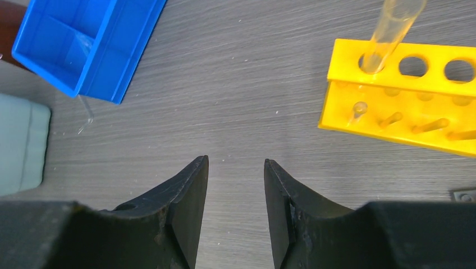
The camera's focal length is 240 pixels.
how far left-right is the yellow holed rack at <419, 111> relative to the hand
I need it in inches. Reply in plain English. The side offset from the fingertips to the yellow holed rack at <419, 111> works out to 7.8 in to the right.
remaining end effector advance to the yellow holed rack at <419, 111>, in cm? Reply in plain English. In the gripper's forward direction, the gap from the tips to the yellow holed rack at <419, 111> measures 10.5 cm.
